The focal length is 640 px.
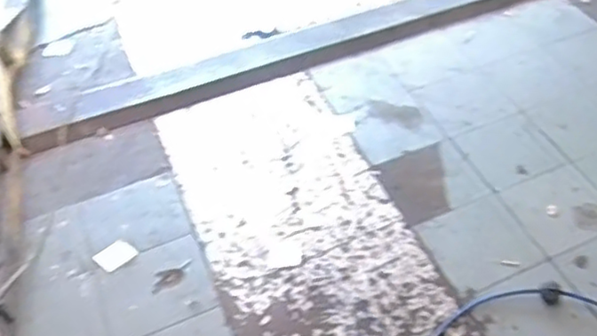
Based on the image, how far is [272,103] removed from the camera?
2471 mm

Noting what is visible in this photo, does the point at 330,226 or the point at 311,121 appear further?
the point at 311,121

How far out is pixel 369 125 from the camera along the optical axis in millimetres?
2308

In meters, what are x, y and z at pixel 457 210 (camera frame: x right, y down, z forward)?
(0.488, 0.129, 1.924)

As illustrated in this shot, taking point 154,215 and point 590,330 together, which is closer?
point 590,330

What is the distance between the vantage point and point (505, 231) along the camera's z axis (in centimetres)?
187.3

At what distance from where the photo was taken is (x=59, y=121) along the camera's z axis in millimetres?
2453

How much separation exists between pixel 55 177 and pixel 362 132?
1025 mm

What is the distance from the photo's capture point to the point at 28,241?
6.956ft

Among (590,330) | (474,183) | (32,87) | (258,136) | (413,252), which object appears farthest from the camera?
(32,87)

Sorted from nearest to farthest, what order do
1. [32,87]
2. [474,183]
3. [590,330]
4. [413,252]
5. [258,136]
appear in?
[590,330] < [413,252] < [474,183] < [258,136] < [32,87]

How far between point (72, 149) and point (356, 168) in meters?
0.950

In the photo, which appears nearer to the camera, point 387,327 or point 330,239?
point 387,327

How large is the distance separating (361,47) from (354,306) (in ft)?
3.960

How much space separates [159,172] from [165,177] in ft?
0.127

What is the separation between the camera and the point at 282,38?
8.952 feet

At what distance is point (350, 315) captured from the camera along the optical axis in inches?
69.66

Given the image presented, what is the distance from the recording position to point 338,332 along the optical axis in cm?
173.3

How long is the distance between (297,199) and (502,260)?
68.6 cm

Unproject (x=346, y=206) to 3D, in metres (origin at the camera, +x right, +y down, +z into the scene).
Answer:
(0.158, 0.123, 2.041)

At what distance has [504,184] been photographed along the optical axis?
2043 millimetres

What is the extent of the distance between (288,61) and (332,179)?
2.259ft

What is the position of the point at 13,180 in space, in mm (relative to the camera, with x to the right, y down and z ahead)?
(-880, 43, 2223)
